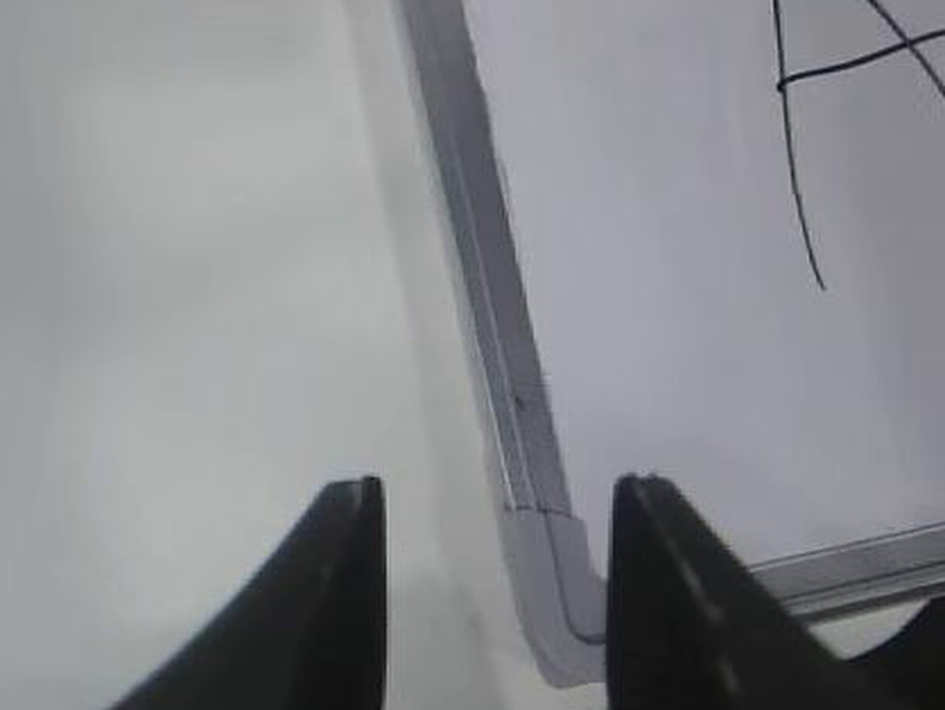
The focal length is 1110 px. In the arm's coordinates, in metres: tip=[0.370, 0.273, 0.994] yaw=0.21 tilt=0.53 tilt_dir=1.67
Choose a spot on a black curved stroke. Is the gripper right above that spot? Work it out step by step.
Black curved stroke: pixel (909, 44)
Going straight down, the gripper lands at: (443, 498)
Error right in the picture ≈ 0.152 m
Error up in the picture ≈ 0.149 m
Picture right, in the arm's axes = (cos(yaw), sin(yaw)) = (cos(0.21), sin(0.21)) = (0.978, 0.208)
Picture up, in the arm's axes = (-sin(yaw), cos(yaw)) = (-0.208, 0.978)
Move = error right × picture right + error up × picture up = 0.152 × (0.978, 0.208) + 0.149 × (-0.208, 0.978) = (0.118, 0.177) m
Goal = tip + move = (0.370, 0.273) + (0.118, 0.177) = (0.488, 0.450) m
Length of the move = √(0.118² + 0.177²) = 0.213 m
Lined up (within 0.02 m)? 0.213 ≥ 0.02, so no
